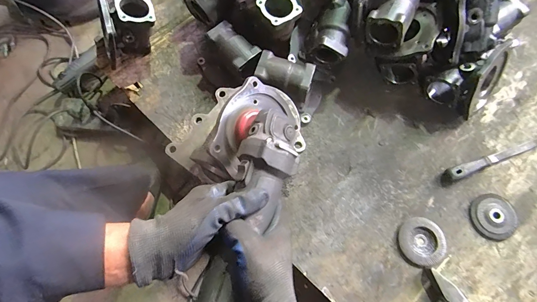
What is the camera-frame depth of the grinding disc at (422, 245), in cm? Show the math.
Edge pixels: (422, 217), (422, 267)
Physical span across the view ≈ 10.7 cm
Apparent span = 267 − 217 = 50 px
Focal length ≈ 300 px
Distance from the camera = focal length × physical span ÷ apparent span = 300 × 10.7 ÷ 50 = 64.2 cm
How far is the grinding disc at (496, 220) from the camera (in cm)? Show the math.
Edge pixels: (469, 217), (518, 217)
Physical span across the view ≈ 10.5 cm
Apparent span = 518 − 469 = 49 px
Distance from the camera = focal length × physical span ÷ apparent span = 300 × 10.5 ÷ 49 = 64.3 cm
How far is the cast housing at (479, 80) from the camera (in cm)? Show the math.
Edge pixels: (427, 97), (519, 42)
Physical span across the view ≈ 25.1 cm
Apparent span = √((519 − 427)² + (97 − 42)²) = 107 px
Distance from the camera = focal length × physical span ÷ apparent span = 300 × 25.1 ÷ 107 = 70.4 cm
